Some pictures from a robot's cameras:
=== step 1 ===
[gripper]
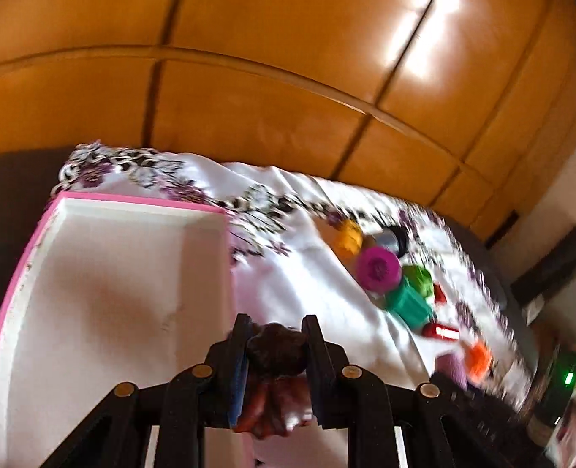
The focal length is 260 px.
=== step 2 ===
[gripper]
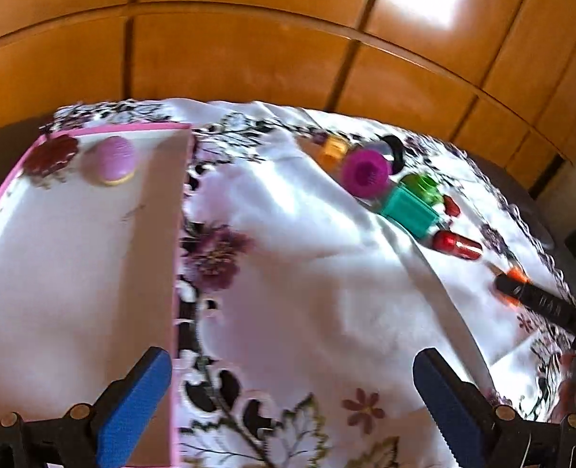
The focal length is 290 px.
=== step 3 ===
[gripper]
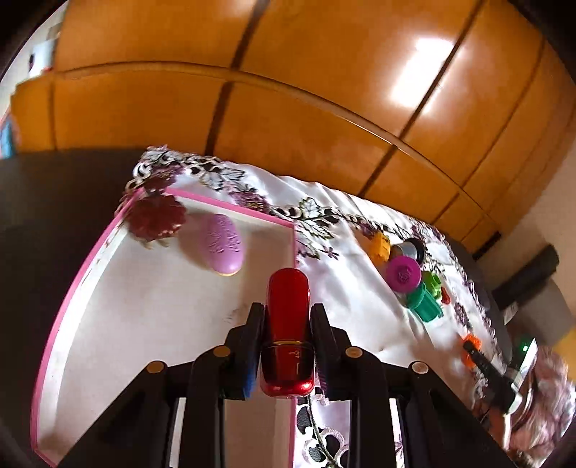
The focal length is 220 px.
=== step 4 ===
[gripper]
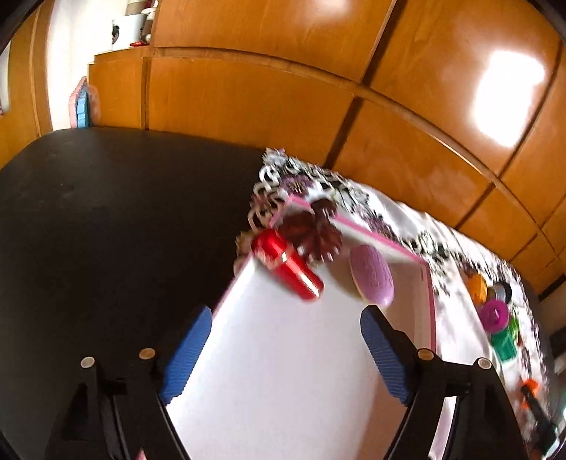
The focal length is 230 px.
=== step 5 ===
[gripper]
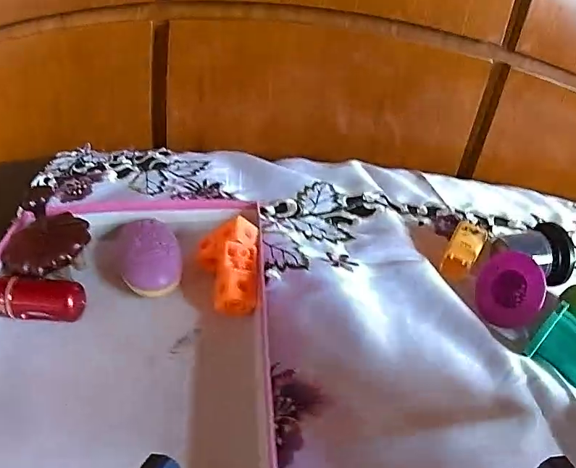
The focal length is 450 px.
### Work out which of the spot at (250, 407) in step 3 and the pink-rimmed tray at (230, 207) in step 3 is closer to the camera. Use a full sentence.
Between the spot at (250, 407) in step 3 and the pink-rimmed tray at (230, 207) in step 3, the one more in the foreground is the spot at (250, 407) in step 3.

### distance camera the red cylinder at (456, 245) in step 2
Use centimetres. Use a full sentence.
From the lens, the red cylinder at (456, 245) in step 2 is about 28.4 centimetres away.

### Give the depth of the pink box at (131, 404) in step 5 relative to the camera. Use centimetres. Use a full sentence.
The scene depth at the pink box at (131, 404) in step 5 is 20.7 centimetres.

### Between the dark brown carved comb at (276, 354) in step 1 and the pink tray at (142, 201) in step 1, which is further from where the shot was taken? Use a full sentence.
Of the pink tray at (142, 201) in step 1 and the dark brown carved comb at (276, 354) in step 1, the one farther from the camera is the pink tray.

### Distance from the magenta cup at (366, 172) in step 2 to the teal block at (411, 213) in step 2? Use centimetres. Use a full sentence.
distance from the teal block at (411, 213) in step 2 to the magenta cup at (366, 172) in step 2 is roughly 6.7 centimetres

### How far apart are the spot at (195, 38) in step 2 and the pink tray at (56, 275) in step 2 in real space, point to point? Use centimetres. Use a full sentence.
Measured point to point, the spot at (195, 38) in step 2 and the pink tray at (56, 275) in step 2 are 39.8 centimetres apart.

